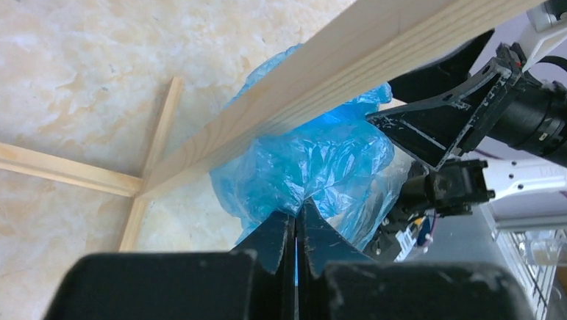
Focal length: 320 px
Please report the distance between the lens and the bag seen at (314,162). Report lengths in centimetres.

about 13.3 centimetres

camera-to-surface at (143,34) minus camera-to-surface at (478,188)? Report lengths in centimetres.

about -7.5 centimetres

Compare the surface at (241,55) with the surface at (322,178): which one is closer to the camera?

the surface at (322,178)

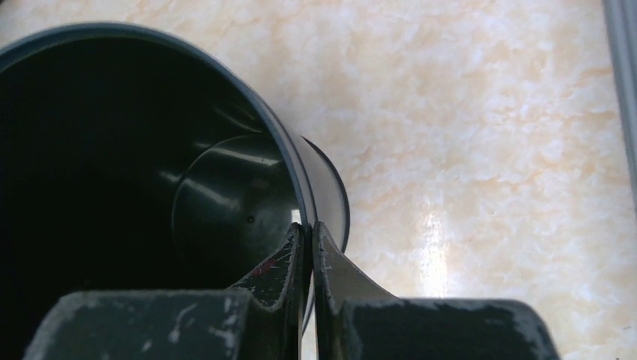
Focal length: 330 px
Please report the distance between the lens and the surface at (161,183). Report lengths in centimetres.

about 28.3 centimetres

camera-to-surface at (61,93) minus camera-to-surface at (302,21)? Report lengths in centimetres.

about -22.3 centimetres

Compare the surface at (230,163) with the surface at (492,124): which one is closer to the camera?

the surface at (230,163)

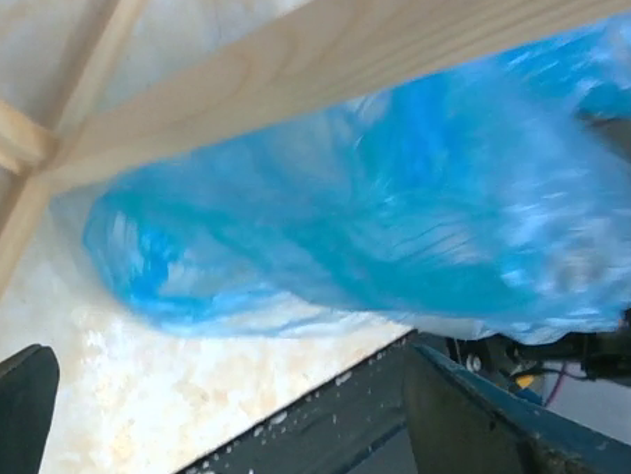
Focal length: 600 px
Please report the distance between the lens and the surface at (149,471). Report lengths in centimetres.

about 31.0 centimetres

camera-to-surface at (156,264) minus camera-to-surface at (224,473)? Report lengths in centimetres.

about -7.6 centimetres

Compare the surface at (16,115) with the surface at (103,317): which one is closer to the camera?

the surface at (16,115)

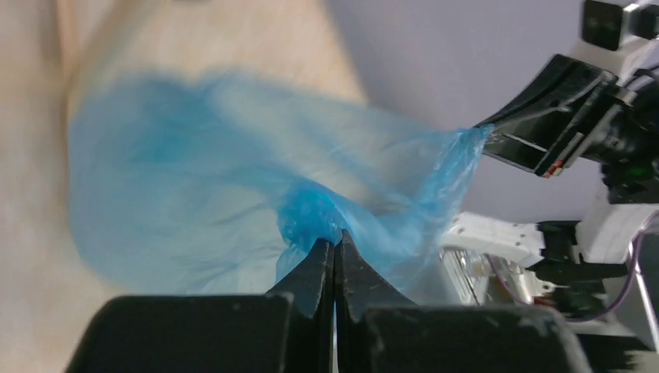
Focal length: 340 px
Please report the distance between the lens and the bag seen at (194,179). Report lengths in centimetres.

about 43.0 centimetres

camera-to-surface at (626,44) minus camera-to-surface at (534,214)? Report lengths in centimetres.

about -51.8 centimetres

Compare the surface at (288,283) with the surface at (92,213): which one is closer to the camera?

the surface at (288,283)

